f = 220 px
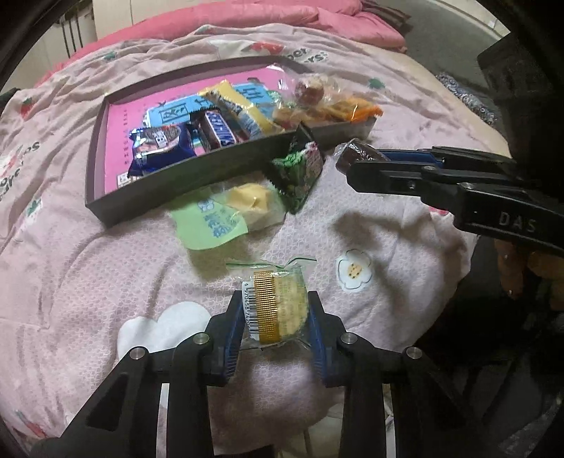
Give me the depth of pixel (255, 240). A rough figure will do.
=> 157 millimetres
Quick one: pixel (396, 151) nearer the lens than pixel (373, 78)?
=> yes
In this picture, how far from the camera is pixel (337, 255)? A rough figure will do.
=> 158 millimetres
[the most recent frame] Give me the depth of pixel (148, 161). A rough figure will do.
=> 142 millimetres
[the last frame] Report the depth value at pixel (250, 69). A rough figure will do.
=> 274 millimetres
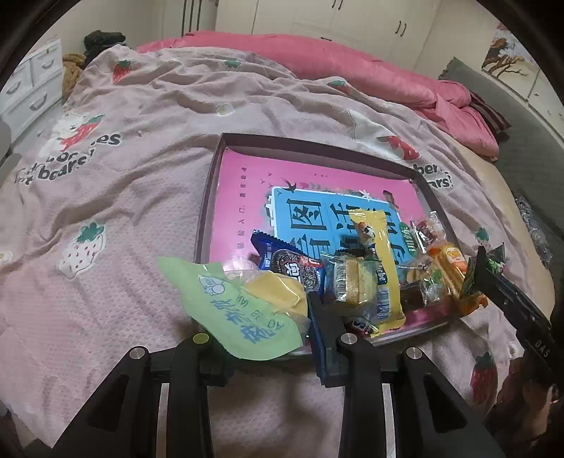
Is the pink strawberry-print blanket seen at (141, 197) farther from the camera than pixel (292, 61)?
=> no
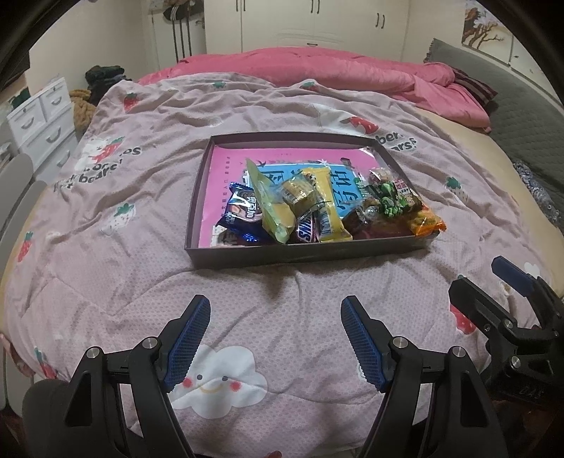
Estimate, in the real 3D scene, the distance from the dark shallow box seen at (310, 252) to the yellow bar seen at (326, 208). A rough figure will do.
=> 55 millimetres
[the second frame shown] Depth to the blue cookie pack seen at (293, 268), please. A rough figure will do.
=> 157 millimetres
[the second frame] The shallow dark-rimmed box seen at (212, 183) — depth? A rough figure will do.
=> 191 millimetres
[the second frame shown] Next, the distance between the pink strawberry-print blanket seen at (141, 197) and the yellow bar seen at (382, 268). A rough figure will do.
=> 234 millimetres
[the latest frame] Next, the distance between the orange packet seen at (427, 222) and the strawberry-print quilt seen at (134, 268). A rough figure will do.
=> 338 millimetres
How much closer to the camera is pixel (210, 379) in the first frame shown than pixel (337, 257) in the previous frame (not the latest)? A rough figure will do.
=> 89 millimetres
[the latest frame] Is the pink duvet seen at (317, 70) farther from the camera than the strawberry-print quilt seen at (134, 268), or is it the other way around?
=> the pink duvet
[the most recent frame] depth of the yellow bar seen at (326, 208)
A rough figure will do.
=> 232 millimetres
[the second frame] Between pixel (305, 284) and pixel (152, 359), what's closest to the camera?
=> pixel (152, 359)
